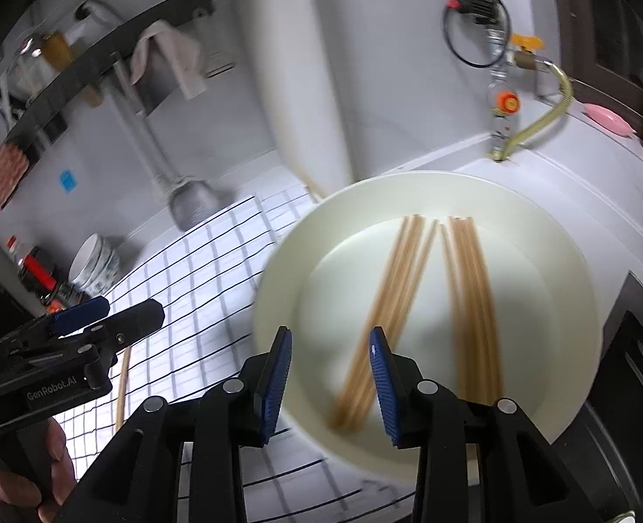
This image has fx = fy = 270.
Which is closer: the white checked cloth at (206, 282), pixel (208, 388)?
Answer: Between the white checked cloth at (206, 282) and pixel (208, 388), the one that comes first in depth is pixel (208, 388).
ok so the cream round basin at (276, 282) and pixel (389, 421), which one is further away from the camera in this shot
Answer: Between the cream round basin at (276, 282) and pixel (389, 421), the more distant from the lens is the cream round basin at (276, 282).
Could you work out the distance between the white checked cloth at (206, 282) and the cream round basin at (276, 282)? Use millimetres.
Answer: The white checked cloth at (206, 282) and the cream round basin at (276, 282) are 174 mm apart.
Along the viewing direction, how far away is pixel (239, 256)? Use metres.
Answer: The camera is separated from pixel (239, 256) by 0.379 m.
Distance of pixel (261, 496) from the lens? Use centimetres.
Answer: In this image, the depth of pixel (261, 496) is roughly 16.2 cm.
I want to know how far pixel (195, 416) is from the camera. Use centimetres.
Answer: From the viewpoint of this photo, pixel (195, 416) is 6.6 cm away.
